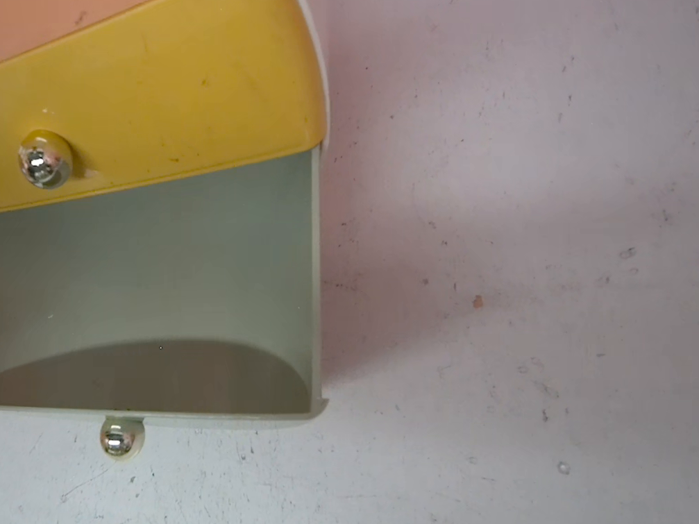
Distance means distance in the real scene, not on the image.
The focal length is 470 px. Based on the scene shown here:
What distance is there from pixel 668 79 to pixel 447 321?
15.3 centimetres

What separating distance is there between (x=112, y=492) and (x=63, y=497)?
39 millimetres

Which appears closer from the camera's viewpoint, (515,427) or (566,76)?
(515,427)

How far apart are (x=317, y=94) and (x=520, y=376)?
0.159 metres

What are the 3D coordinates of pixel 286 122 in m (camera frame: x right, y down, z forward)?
(-0.026, -0.050, 0.187)

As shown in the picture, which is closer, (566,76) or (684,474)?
(684,474)

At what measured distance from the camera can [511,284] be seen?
27.1 cm

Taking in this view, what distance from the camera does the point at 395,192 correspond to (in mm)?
301

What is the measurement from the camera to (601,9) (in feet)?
1.053

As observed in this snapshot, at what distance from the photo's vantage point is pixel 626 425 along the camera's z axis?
242 mm

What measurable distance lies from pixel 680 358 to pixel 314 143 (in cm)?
17.9

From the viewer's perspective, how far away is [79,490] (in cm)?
25.9

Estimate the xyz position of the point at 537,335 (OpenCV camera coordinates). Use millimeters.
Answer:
(84, 35, 261)

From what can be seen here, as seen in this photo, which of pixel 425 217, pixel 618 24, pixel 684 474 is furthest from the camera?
pixel 618 24

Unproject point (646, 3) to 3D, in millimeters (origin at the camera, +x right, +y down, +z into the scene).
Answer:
(144, -124, 317)

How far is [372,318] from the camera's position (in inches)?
10.83

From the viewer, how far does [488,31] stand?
1.080 ft

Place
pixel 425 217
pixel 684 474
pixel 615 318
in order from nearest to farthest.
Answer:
pixel 684 474, pixel 615 318, pixel 425 217

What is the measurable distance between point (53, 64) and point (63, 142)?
0.129 ft

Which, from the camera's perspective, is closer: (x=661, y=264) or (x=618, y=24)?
(x=661, y=264)

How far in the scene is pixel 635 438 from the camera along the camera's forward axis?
0.789 feet

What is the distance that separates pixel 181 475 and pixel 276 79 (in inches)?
8.32

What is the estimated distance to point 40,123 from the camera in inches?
6.72
